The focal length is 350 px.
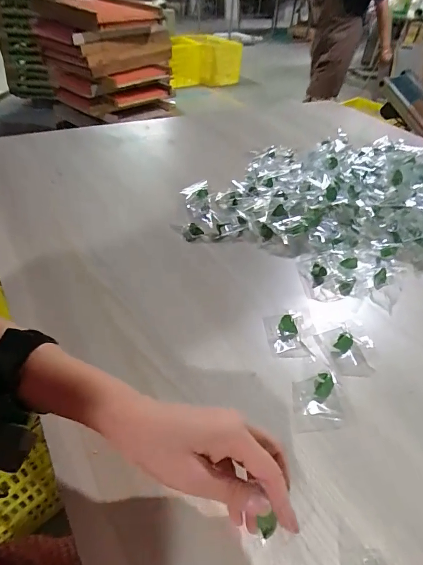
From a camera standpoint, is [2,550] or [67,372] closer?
[67,372]

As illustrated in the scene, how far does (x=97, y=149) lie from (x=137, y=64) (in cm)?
105.7

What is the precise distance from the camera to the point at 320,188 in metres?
0.64

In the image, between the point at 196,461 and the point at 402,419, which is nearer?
the point at 196,461

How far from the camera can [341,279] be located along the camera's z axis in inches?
21.10

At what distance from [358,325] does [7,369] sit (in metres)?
0.41

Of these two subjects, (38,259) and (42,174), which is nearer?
(38,259)

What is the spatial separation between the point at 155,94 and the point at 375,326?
5.653 ft

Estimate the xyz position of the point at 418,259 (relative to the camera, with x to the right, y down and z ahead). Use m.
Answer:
(0.355, -0.040, 0.608)

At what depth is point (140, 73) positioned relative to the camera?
164.3cm

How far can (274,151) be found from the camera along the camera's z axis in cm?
84.9

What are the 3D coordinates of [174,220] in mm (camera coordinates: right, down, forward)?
(-68, -113, 648)

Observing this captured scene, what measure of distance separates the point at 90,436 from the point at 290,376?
0.22m

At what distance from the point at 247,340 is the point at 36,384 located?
249 mm

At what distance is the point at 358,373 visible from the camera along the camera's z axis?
0.42 m

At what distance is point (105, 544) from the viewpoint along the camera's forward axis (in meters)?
0.28

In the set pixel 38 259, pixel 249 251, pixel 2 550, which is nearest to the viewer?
pixel 2 550

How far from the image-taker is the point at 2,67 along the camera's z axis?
6.360ft

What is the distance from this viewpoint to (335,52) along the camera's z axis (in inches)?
88.00

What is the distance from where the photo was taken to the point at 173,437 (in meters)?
0.26

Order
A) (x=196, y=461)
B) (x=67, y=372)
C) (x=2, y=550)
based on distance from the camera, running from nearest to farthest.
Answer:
(x=196, y=461) < (x=67, y=372) < (x=2, y=550)

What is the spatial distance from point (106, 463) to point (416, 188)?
671 mm

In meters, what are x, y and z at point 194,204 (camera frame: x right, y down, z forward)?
(-0.032, -0.145, 0.663)
